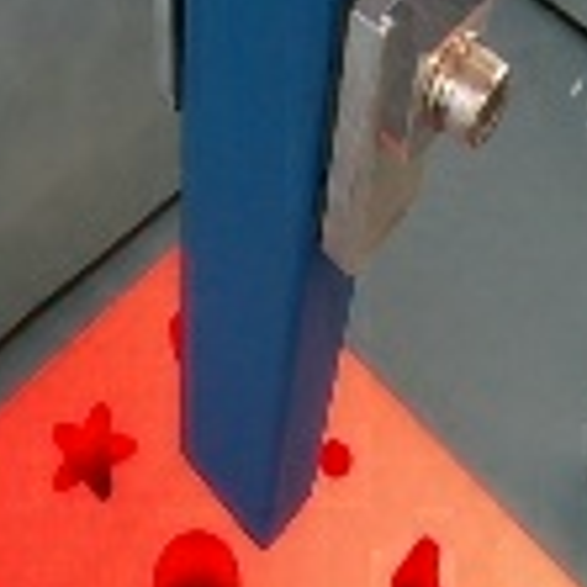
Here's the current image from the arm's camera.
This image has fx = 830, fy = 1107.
how about the surface at x=573, y=557, is it farther than 60 cm from the camera
Options: No | Yes
=> No
What is the distance between the camera and the surface at x=425, y=436?
Options: 38 cm | 59 cm | 24 cm | 91 cm
=> 38 cm
How much extra depth does the surface at x=325, y=494 have over the surface at x=298, y=198?
Options: 22 cm | 5 cm | 11 cm | 3 cm
=> 22 cm
Depth check: which is nearer the camera, the surface at x=208, y=557 or the surface at x=166, y=150?
Options: the surface at x=208, y=557 | the surface at x=166, y=150
=> the surface at x=208, y=557
What's the distance between the surface at x=298, y=198 and the surface at x=208, y=557?
Options: 52 cm | 24 cm | 11 cm | 114 cm
=> 24 cm
Depth of the surface at x=55, y=240 from the viewer?
Options: 45 cm | 68 cm
=> 45 cm
Between the surface at x=325, y=494 and the surface at x=573, y=557, what's the distance?
Options: 22 cm | 36 cm | 14 cm
=> 14 cm
